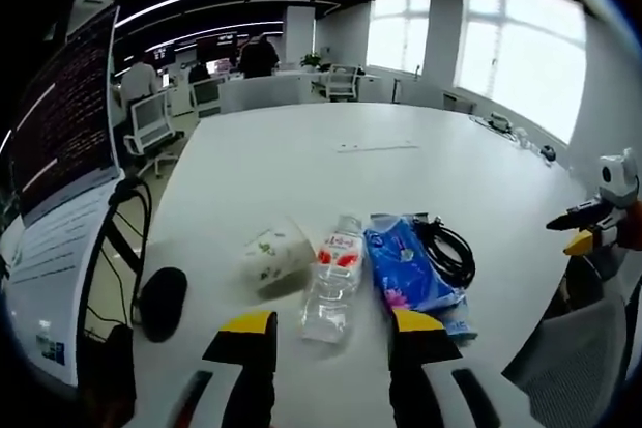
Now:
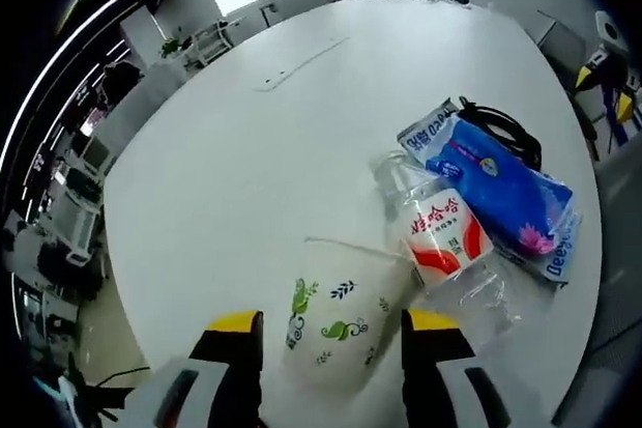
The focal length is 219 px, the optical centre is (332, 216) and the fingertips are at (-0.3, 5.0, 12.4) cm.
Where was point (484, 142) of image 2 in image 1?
[411, 240]
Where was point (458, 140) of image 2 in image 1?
[397, 231]
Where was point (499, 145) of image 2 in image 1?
[425, 249]
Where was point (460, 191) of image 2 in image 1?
[372, 251]
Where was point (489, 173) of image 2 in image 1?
[403, 257]
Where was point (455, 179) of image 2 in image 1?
[374, 245]
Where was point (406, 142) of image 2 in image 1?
[373, 220]
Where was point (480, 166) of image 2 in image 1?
[401, 251]
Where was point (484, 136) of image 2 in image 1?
[414, 235]
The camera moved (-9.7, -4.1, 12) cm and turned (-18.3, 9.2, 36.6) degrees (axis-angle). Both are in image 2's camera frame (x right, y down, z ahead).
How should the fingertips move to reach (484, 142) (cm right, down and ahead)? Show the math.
Same point in image 1: (411, 240)
Lens distortion: too large to triangulate
Estimated depth ≈ 14.6 cm
Right of the camera ≈ 12.9 cm
Down from the camera ≈ -6.3 cm
Offset = (right, down, depth) − fingertips = (12.9, -6.3, 14.6) − (-0.3, 5.0, 12.4) = (13.2, -11.3, 2.2) cm
Is that point where the fingertips would close? no
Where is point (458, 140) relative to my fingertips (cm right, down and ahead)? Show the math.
Same point in image 1: (397, 231)
Lens distortion: too large to triangulate
Estimated depth ≈ 15.5 cm
Right of the camera ≈ 10.6 cm
Down from the camera ≈ -6.4 cm
Offset = (right, down, depth) − fingertips = (10.6, -6.4, 15.5) − (-0.3, 5.0, 12.4) = (10.9, -11.4, 3.1) cm
Is that point where the fingertips would close? no
